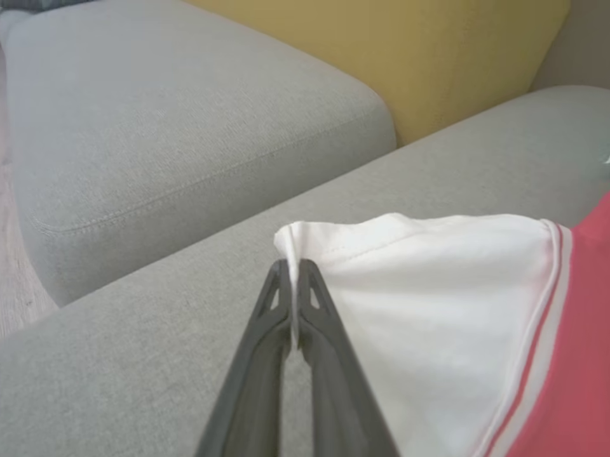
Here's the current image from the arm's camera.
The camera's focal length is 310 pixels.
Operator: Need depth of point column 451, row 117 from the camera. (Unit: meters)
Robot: Estimated at 0.535 meters.
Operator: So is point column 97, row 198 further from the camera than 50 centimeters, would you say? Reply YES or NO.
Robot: NO
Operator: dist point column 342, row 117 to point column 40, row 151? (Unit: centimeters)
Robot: It's about 41.2 centimeters.
